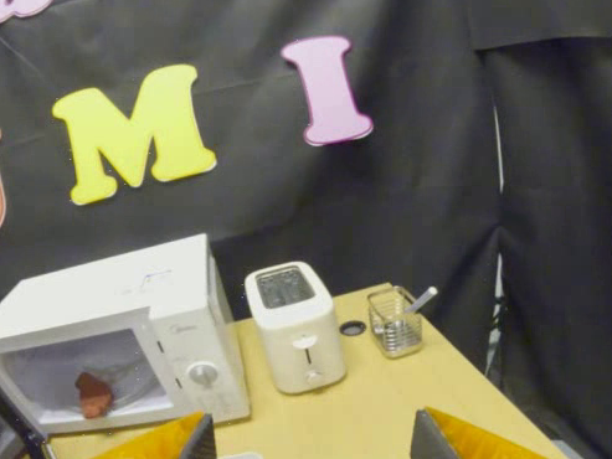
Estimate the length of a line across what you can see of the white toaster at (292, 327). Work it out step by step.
Real span: about 11.6 cm
Edges: (261, 337), (334, 314)
Apparent span = sqrt((334 - 261)^2 + (337 - 314)^2) = 77 px
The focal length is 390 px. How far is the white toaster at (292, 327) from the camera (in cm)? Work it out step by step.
Depth = focal length * real span / apparent span = 390 * 11.6 / 77 = 58.8 cm
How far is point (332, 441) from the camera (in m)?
0.510
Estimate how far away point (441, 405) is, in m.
0.531
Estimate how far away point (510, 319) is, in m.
1.102
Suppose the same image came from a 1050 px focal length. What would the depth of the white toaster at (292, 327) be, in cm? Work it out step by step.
Depth = focal length * real span / apparent span = 1050 * 11.6 / 77 = 158.2 cm
